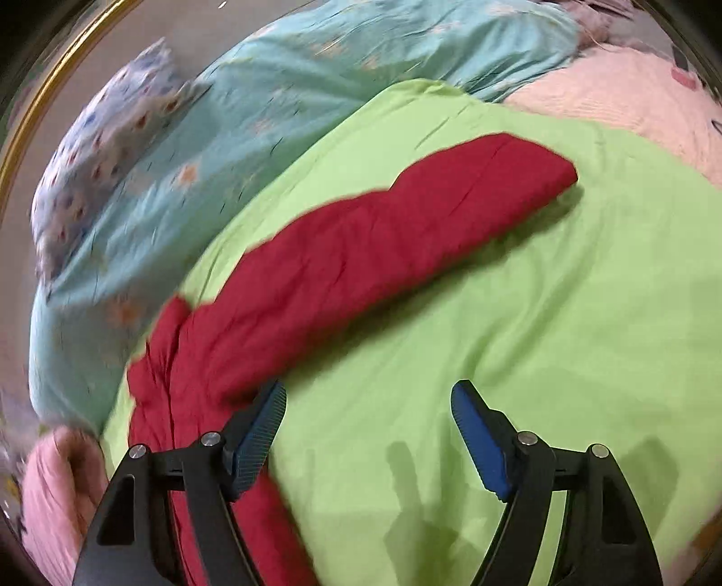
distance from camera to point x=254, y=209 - 48.4 cm
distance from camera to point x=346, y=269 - 21.2 cm
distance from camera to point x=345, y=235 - 23.2 cm
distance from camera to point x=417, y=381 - 17.0 cm
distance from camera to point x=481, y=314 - 17.1 cm
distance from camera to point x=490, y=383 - 15.4 cm
